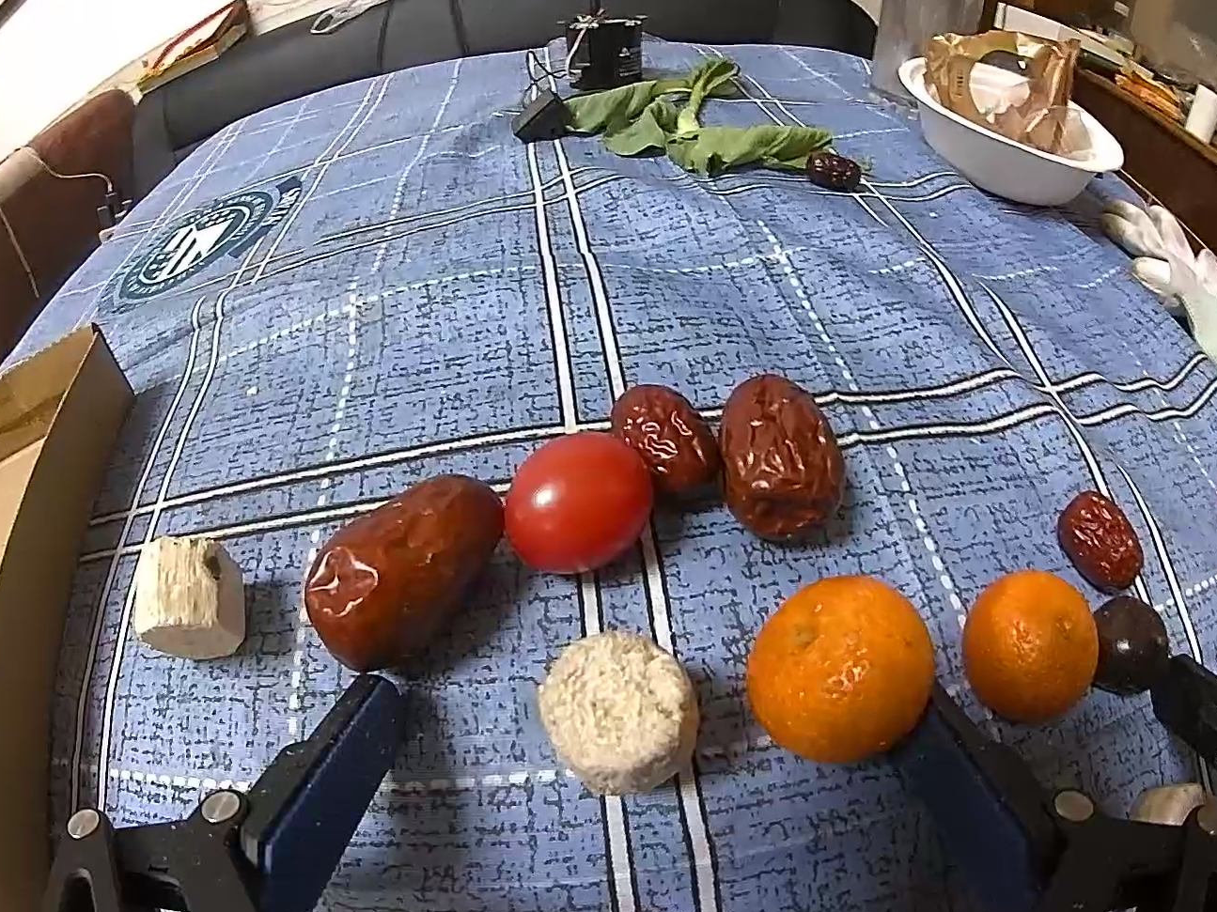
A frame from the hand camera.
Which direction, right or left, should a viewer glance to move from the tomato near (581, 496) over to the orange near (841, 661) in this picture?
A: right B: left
A
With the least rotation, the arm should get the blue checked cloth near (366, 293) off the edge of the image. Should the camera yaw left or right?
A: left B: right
B
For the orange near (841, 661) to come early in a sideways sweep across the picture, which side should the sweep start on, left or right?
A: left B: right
B
